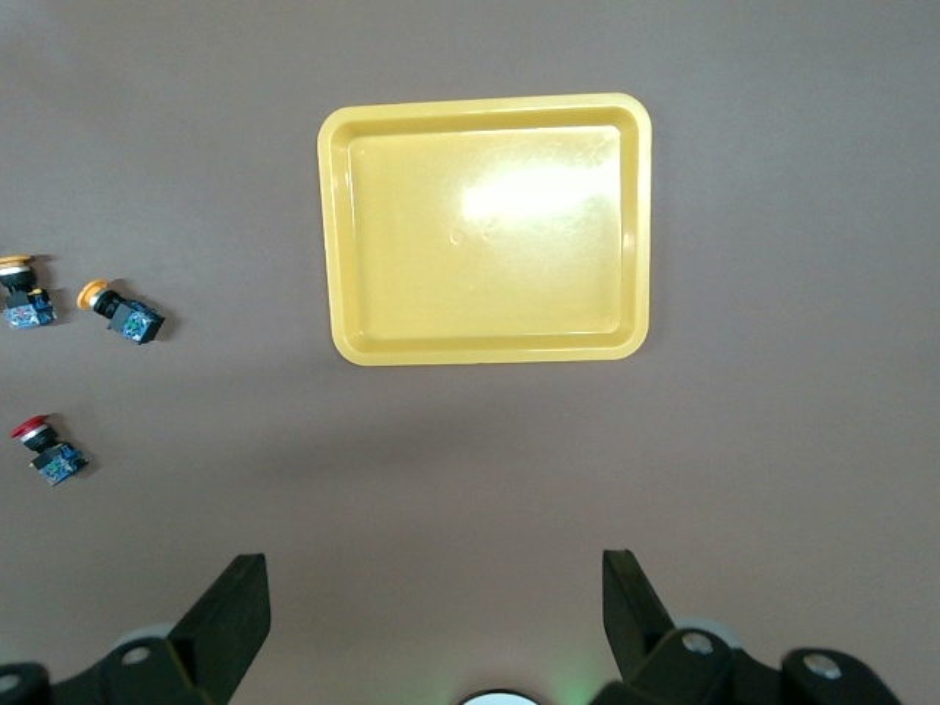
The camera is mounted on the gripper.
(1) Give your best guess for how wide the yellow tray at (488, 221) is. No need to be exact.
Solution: 33 cm
